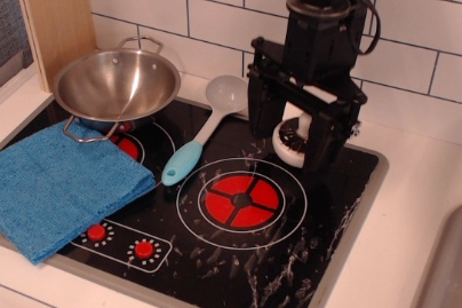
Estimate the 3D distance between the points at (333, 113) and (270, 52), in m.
0.07
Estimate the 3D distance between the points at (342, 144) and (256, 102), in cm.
6.9
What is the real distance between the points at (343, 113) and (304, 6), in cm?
7.3
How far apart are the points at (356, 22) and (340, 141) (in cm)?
7.9
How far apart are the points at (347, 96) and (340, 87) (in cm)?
1.0
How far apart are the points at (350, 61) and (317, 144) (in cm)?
6.3
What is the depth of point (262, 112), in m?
0.50
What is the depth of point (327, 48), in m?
0.45
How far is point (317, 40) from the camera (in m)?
0.44
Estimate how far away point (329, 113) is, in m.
0.45
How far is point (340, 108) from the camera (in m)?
0.45
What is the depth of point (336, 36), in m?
0.45
